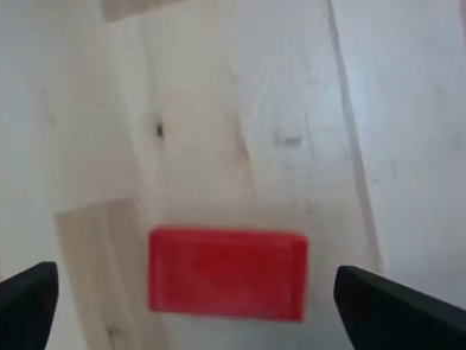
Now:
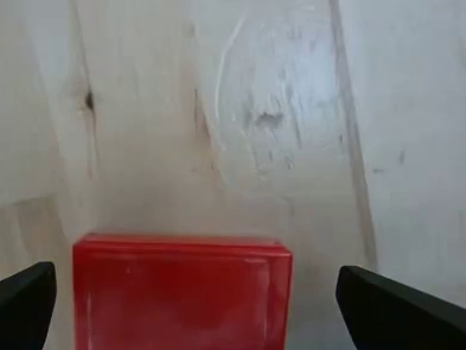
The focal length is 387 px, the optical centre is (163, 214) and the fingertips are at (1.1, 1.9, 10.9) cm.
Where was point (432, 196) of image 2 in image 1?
[420, 199]
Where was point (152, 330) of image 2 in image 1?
[203, 294]
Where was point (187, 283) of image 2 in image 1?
[230, 261]
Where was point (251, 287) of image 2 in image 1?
[277, 265]
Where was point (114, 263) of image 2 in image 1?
[176, 246]
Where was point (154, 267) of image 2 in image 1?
[206, 249]
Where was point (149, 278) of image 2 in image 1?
[202, 257]
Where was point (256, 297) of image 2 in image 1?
[281, 272]
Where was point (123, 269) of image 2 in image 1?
[183, 251]
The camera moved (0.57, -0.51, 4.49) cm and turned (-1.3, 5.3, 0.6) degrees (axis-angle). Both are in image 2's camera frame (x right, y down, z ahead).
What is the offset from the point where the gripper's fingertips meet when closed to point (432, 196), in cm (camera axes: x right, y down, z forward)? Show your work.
In image 1: (420, 199)
Lens distortion: small
With the camera's turn undone = (420, 199) rotated by (1.3, -5.3, -0.6) degrees = (371, 189)
Disparity in x = 371 - 432 = -61 px
Pixels from centre = 371 - 163 = 208 px
Depth = (focal length * move right - pixels from centre * move ahead) / disparity = (387 * 0.57 - 208 * 4.49) / (-61) = (220.59 - 933.92) / (-61) = -713.33 / (-61) = 11.7 cm
Right of the camera = (x - centre x) * depth / focal length = (432 - 163) * 11.7 / 387 = 8.1 cm
Down from the camera = (y - centre y) * depth / focal length = (196 - 214) * 11.7 / 387 = -0.5 cm
From the fingertips = (right, down, depth) - fingertips = (8.1, -0.5, 11.7) - (1.1, 1.9, 10.9) = (7.0, -2.4, 0.8) cm
Would closing now pinch that exact spot? no
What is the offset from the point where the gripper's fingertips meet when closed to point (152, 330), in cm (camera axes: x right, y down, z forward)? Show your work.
In image 1: (203, 294)
Lens distortion: small
With the camera's turn undone = (203, 294) rotated by (1.3, -5.3, -0.6) degrees = (168, 284)
Disparity in y = 284 - 330 = -46 px
Pixels from centre = 284 - 214 = 70 px
Depth = (focal length * move down - pixels from centre * move ahead) / disparity = (387 * (-0.51) - 70 * 4.49) / (-46) = (-197.37 - 314.3) / (-46) = -511.67 / (-46) = 11.1 cm
Right of the camera = (x - centre x) * depth / focal length = (152 - 163) * 11.1 / 387 = -0.3 cm
Down from the camera = (y - centre y) * depth / focal length = (330 - 214) * 11.1 / 387 = 3.3 cm
From the fingertips = (right, down, depth) - fingertips = (-0.3, 3.3, 11.1) - (1.1, 1.9, 10.9) = (-1.4, 1.4, 0.2) cm
Would closing now pinch that exact spot? maybe
